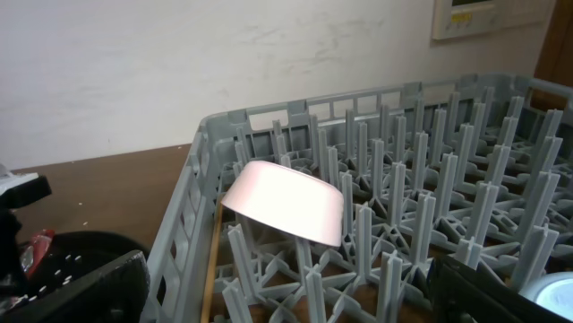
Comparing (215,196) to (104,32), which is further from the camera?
(104,32)

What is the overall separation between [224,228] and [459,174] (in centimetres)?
30.4

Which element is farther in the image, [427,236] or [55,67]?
[55,67]

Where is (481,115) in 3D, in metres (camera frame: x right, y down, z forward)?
(0.277, -0.063, 0.404)

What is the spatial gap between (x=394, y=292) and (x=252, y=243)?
17.1cm

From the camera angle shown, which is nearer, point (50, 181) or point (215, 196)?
point (215, 196)

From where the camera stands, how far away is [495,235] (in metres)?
0.290

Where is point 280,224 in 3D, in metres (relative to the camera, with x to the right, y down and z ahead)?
(-0.003, 0.050, 0.225)

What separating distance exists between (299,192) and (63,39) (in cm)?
56.1

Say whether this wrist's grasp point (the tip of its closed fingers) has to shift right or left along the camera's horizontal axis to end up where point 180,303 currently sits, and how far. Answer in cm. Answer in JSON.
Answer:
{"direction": "left", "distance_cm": 7.9}

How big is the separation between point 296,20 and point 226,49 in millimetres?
143

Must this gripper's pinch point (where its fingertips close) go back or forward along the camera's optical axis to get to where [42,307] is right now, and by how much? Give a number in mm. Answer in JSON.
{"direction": "back", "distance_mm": 36}

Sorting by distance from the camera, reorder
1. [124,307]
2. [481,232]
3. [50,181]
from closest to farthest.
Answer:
[124,307] → [481,232] → [50,181]

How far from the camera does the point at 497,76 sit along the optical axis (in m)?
0.458

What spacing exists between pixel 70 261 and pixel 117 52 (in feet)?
1.251

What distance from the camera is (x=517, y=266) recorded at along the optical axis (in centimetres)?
22.7

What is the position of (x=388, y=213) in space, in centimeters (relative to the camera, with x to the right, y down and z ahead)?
(11.6, 5.8, 32.3)

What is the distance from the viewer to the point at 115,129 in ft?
1.998

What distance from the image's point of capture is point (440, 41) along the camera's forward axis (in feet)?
1.877

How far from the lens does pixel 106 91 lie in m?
0.571

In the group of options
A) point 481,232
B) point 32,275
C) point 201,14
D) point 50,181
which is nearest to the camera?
point 481,232

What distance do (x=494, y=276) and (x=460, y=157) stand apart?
0.157m

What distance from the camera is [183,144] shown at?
0.630 m

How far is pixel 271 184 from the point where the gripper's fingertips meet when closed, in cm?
14.9

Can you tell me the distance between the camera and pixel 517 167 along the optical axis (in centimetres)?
37.6

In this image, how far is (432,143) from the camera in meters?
0.418

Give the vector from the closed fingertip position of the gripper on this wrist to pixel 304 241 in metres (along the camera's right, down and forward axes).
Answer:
(0.018, 0.034, 0.152)
